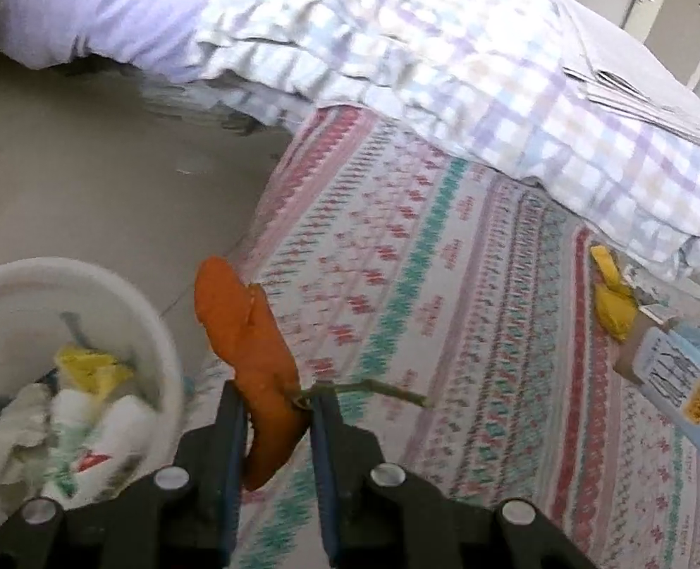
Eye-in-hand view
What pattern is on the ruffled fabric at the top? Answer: Pastel checks
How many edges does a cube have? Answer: Twelve edges
Along the viewing direction, how far away is the patterned bedspread at 472,336 in centimetres? No need to be exact. Answer: 30
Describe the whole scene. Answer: A dark two-jawed gripper holds an orange, irregularly shaped object with a thin greenish-brown stem over a patterned cloth or mat. A pale bin with rubbish in it stands on the left, and some packaging lies on the right. Ruffled checked fabric and lavender fabric run along the top.
What distance is the point at 436,48 from the camera at in centimetres? No need to be exact. Answer: 41
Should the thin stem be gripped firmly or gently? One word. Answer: Gently
